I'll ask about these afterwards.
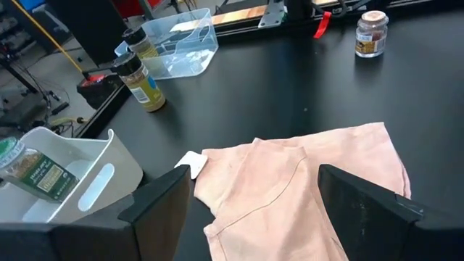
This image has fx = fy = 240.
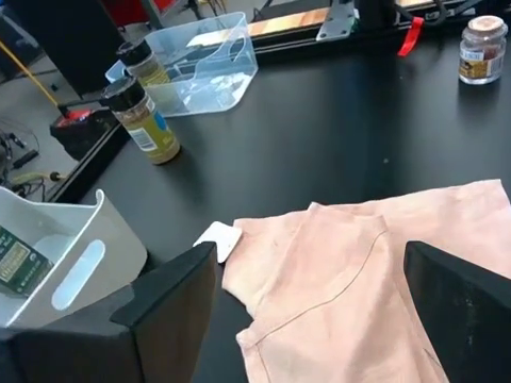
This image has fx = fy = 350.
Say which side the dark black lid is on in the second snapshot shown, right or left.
Left

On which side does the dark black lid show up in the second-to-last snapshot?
Left

